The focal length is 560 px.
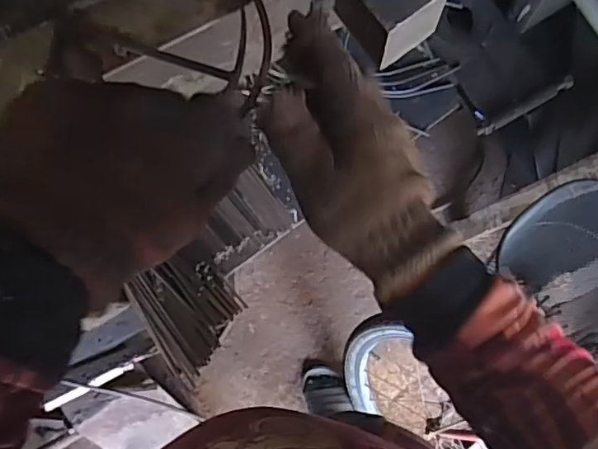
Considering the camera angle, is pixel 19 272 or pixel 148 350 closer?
pixel 19 272

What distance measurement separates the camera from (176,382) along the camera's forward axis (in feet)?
4.06

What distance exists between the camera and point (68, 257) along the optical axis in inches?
10.39

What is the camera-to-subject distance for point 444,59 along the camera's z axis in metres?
1.00

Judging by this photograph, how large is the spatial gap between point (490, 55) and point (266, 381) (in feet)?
2.73

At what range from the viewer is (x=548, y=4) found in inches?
30.85

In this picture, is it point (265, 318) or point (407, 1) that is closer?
point (407, 1)

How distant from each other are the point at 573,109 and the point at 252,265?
2.541 feet

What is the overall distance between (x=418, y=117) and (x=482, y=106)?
12.3 cm

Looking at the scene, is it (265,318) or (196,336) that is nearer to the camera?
(196,336)

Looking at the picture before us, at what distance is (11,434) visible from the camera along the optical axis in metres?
0.27

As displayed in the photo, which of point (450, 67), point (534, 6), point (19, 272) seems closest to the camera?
point (19, 272)

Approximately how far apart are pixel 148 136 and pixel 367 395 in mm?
1008

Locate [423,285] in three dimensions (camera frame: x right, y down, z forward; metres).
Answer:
(0.076, 0.037, 0.328)

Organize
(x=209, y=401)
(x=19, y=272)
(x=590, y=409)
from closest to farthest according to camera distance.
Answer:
(x=19, y=272) < (x=590, y=409) < (x=209, y=401)

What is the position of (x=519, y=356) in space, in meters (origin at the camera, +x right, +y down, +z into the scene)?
(0.130, 0.077, 0.308)

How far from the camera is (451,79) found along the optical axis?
981 mm

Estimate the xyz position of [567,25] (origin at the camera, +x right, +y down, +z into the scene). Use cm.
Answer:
(50.4, -36.6, 101.6)

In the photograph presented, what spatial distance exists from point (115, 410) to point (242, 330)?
13.12 inches

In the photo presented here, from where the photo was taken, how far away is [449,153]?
1.29 metres

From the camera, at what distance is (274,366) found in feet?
4.23

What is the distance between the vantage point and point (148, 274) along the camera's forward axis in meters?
0.91

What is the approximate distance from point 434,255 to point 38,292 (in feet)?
0.66
